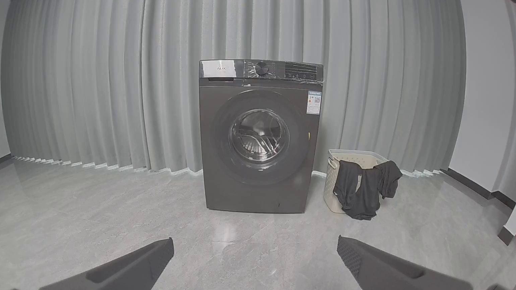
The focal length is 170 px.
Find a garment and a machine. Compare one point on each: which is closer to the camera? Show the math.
Garment: pixel (360, 204), depth ≈ 90.9 cm
Machine: pixel (259, 107), depth ≈ 79.7 cm
Compare the depths: 79.7 < 90.9
Closer: machine
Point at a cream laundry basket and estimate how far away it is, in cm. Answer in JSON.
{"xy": [367, 159], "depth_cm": 110.7}
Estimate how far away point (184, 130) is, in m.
1.406
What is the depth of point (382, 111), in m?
1.324
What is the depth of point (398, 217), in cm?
90.6
